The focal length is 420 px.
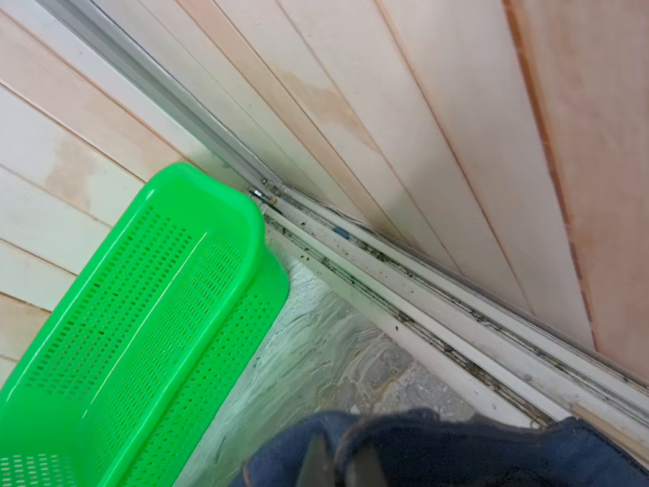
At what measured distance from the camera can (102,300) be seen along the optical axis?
20.70 inches

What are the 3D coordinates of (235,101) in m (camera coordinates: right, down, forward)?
(-0.087, -0.130, 0.401)

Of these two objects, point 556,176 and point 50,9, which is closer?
point 556,176

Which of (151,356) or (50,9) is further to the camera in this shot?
(151,356)

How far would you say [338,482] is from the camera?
0.080 m

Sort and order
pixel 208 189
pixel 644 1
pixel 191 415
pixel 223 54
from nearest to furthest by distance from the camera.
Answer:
pixel 644 1 < pixel 223 54 < pixel 191 415 < pixel 208 189

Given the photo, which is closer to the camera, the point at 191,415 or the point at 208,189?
the point at 191,415

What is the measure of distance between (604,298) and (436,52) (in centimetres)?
16.9

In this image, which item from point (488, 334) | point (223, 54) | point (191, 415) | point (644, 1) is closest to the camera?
point (644, 1)

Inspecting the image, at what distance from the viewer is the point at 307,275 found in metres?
0.438

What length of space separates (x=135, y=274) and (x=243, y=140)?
210 millimetres

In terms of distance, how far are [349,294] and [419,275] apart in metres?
0.073

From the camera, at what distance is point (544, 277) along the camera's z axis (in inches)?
10.34

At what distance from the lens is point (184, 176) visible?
48.0 cm

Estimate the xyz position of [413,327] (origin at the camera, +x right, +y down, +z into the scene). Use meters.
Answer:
(0.080, 0.069, 0.379)

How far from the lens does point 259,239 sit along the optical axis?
1.174 feet

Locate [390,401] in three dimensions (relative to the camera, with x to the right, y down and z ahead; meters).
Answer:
(0.052, 0.115, 0.333)

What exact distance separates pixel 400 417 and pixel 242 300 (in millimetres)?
297

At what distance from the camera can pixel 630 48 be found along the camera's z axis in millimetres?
99

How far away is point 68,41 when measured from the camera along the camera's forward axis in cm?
43.2

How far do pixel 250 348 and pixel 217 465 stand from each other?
102mm

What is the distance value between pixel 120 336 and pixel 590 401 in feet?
1.689

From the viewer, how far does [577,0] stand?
0.097 m
